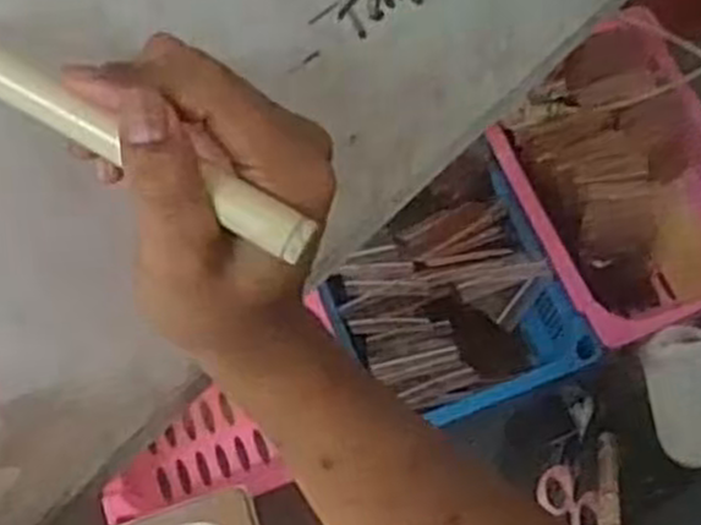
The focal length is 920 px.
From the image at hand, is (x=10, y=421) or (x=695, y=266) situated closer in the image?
(x=10, y=421)

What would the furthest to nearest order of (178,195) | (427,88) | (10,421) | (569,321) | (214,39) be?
1. (569,321)
2. (427,88)
3. (214,39)
4. (10,421)
5. (178,195)

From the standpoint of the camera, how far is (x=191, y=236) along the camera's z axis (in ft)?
0.932

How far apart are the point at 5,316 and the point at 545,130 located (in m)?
0.558

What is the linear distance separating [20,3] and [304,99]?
0.398 feet

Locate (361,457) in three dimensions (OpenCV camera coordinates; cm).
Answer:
(0.4, 7.6, 35.8)

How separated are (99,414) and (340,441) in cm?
9.2

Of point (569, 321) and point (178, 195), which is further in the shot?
point (569, 321)

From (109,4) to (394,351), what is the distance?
0.450m

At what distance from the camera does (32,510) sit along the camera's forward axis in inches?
13.56

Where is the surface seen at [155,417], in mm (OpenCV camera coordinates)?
(-77, 62, 375)

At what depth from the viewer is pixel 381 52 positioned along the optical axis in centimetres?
43.2

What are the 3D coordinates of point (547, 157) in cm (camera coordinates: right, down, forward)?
(16.7, -8.9, 77.5)

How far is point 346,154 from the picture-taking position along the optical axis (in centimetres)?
42.8

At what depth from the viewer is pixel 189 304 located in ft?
1.003

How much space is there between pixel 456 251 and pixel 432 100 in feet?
0.985

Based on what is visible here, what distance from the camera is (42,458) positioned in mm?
345

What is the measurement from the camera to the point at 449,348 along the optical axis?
0.736m

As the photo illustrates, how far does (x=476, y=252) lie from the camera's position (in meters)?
0.740

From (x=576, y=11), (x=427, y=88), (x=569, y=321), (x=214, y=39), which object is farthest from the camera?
(x=569, y=321)

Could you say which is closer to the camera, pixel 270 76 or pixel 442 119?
pixel 270 76

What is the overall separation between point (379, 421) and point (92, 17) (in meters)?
0.182

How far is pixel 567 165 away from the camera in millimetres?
761
